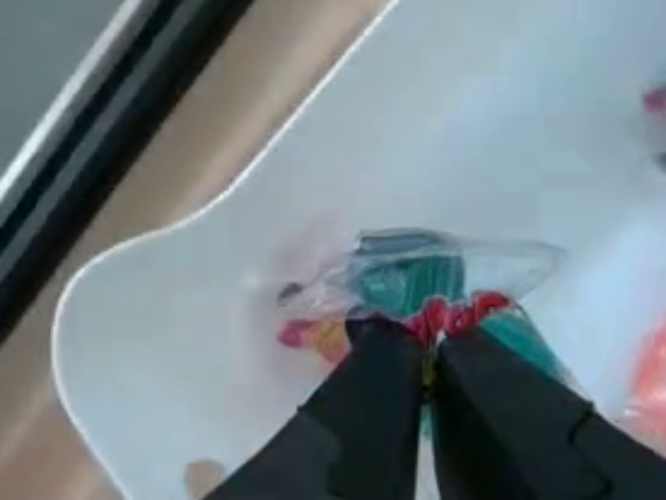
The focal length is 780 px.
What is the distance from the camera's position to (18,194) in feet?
0.81

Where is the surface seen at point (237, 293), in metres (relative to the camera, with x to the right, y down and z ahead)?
(-0.024, 0.011, 0.197)

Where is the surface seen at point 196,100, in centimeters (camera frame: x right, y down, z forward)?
(-4.2, -4.6, 24.1)

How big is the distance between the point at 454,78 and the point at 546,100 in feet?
0.08

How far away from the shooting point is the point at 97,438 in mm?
150

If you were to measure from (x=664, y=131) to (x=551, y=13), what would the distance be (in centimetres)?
4.0

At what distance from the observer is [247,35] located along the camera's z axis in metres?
0.24

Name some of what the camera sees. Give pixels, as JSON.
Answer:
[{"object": "small green-and-red wrapped candy", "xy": [416, 278]}]

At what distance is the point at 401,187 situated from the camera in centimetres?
20.3

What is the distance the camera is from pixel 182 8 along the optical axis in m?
0.23

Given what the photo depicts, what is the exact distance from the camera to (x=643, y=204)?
18.6 centimetres

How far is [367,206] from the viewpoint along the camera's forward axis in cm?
20.3

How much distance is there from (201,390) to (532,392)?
0.379ft

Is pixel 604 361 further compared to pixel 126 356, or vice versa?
pixel 604 361

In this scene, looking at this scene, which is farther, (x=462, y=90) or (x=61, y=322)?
(x=462, y=90)

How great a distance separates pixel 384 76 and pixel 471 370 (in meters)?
0.10

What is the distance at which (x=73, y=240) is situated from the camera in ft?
0.83

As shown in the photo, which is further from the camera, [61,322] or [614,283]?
[614,283]
